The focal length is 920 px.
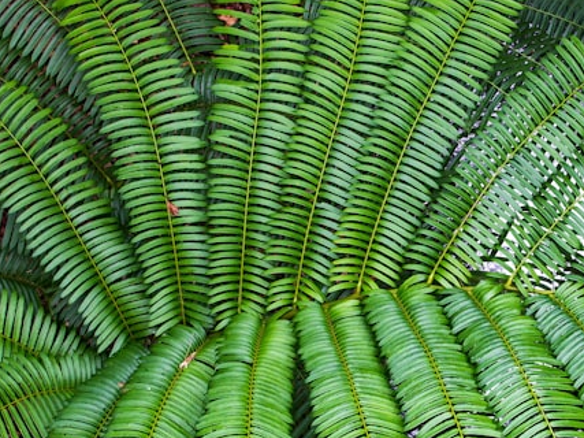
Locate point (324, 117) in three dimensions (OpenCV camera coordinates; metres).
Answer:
(0.09, -0.27, 2.46)

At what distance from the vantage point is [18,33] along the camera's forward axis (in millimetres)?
2706

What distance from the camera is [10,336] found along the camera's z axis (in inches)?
96.6

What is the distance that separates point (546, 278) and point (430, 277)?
0.32 meters

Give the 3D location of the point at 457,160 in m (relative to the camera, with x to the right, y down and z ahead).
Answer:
(0.49, -0.17, 2.73)

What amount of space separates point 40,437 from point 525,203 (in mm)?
1416

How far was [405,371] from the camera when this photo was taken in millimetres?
2183

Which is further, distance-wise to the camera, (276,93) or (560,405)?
(276,93)

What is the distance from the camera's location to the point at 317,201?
2.49m

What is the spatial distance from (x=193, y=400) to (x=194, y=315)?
0.33 metres

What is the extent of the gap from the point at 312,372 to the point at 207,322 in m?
0.43

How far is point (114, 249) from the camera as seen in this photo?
250 centimetres

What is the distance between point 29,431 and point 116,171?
0.71m

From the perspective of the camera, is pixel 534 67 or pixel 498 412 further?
pixel 534 67

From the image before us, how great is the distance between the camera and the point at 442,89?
2.46 metres

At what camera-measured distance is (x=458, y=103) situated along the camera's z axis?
254cm

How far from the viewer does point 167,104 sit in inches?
95.8

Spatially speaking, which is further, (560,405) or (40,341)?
(40,341)

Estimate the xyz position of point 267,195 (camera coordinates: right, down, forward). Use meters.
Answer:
(-0.06, -0.06, 2.46)

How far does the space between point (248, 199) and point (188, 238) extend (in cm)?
19

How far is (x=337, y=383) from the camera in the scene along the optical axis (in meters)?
2.15
